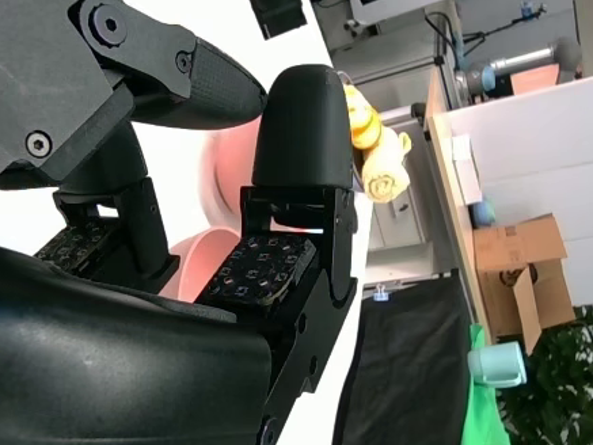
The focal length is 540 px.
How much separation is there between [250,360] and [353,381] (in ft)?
3.12

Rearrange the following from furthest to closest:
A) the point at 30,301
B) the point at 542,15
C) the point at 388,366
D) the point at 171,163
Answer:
the point at 542,15 → the point at 388,366 → the point at 171,163 → the point at 30,301

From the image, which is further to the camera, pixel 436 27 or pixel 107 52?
pixel 436 27

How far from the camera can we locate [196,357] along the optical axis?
7.7cm

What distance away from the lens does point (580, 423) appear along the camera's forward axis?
3174mm

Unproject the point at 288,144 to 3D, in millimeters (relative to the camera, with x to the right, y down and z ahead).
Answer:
(-2, -20, 135)

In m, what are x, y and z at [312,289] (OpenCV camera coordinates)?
(0.004, 0.015, 0.123)

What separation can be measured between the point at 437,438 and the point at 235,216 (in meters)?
0.61

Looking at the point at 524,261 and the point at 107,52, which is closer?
the point at 107,52

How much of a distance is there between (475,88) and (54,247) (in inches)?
85.48

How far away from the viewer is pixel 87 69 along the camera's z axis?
8.4 cm

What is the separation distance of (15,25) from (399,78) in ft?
6.13

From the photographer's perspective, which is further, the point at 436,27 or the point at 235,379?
the point at 436,27

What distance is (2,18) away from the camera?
7.3 cm

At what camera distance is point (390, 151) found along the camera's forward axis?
0.79 m

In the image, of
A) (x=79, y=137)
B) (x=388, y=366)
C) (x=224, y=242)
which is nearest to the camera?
(x=79, y=137)

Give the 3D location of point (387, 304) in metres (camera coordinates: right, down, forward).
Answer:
(0.184, 0.166, 1.094)

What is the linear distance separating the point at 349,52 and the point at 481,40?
3.593 feet

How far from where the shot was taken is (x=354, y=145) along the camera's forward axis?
2.581ft

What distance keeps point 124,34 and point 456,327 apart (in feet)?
3.34

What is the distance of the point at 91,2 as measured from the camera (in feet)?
0.28

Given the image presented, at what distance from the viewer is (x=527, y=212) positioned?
1998 mm

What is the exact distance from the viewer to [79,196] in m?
0.12
